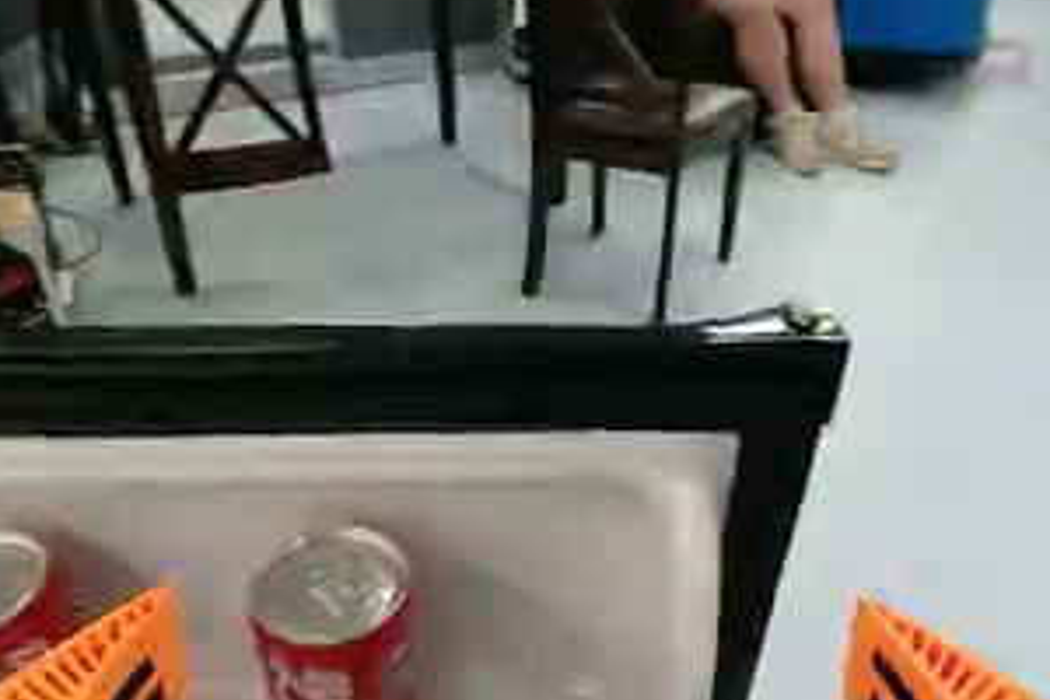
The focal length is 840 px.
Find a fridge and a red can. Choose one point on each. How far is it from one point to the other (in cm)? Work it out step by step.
Fridge: pixel (589, 488), depth: about 27.9 cm
Red can: pixel (334, 600), depth: about 27.1 cm
Difference across the image: about 9.1 cm
Depth difference = 27.9 - 27.1 = 0.8 cm
Distance = sqrt(difference across the image^2 + depth difference^2) = sqrt(9.1^2 + 0.8^2) = 9.1 cm
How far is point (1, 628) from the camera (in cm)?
27.0
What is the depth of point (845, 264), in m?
2.199
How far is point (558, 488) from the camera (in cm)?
28.0
